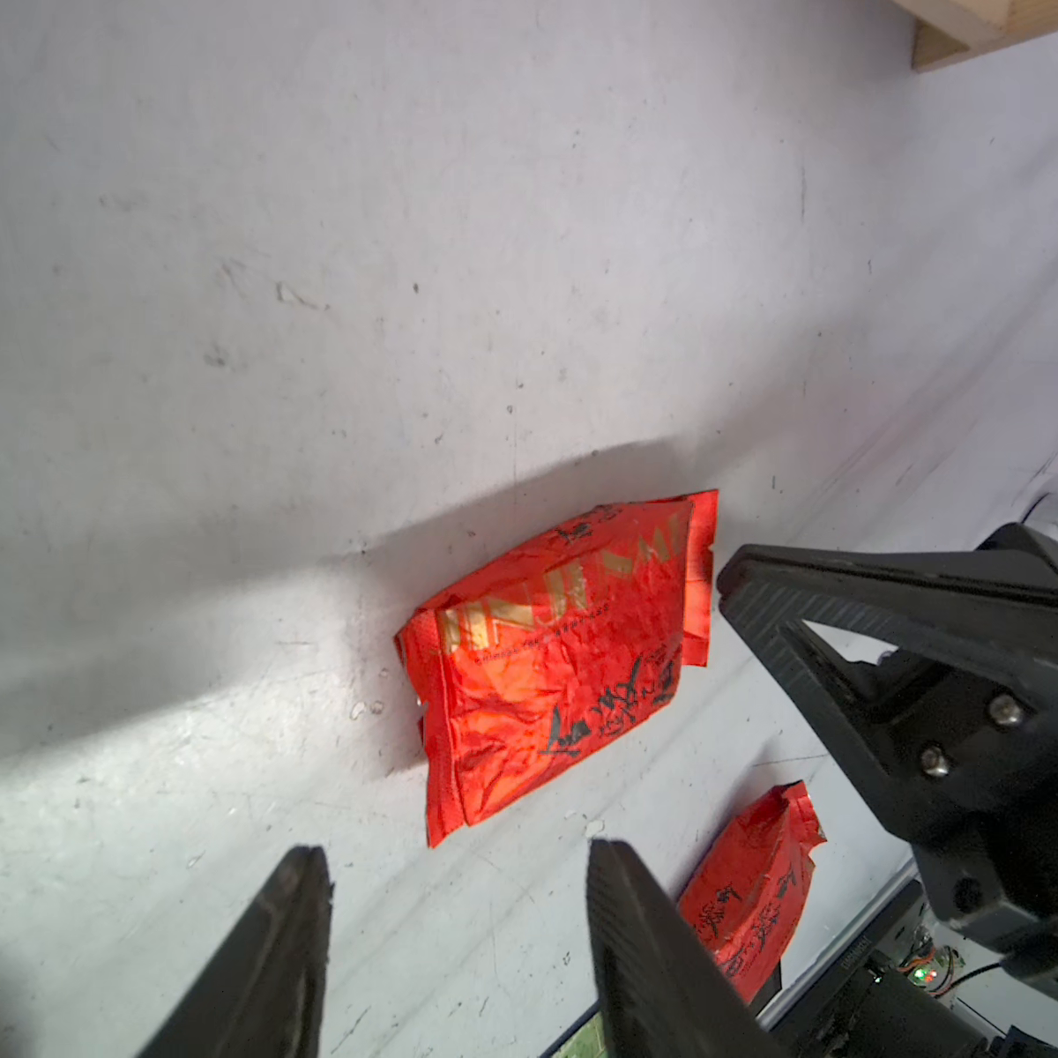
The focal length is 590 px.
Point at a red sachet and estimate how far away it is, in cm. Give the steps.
Pixel: (745, 894)
Edges: (707, 853), (802, 909)
Span in the image = √((802 − 707)² + (909 − 853)²) = 110 px
Physical span ≈ 4.5 cm
Depth = focal length × physical span ÷ span in the image = 590 × 4.5 ÷ 110 = 24.1 cm
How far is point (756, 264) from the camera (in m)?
0.17
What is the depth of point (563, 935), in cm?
20.3
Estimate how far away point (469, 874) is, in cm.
16.9
